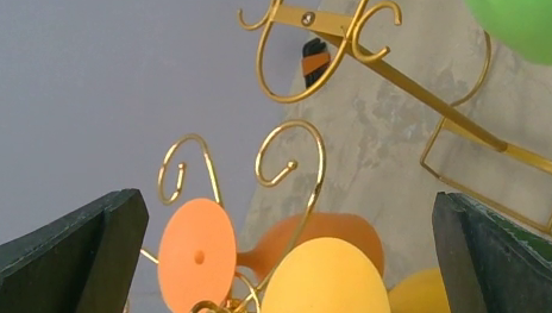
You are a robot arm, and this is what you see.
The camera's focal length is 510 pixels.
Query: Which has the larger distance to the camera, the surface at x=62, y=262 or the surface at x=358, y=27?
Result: The surface at x=358, y=27
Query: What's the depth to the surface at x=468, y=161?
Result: 566 millimeters
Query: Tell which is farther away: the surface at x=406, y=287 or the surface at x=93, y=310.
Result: The surface at x=406, y=287
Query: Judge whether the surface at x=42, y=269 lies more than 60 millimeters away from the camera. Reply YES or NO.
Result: YES
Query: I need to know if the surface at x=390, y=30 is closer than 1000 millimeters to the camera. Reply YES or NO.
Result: YES
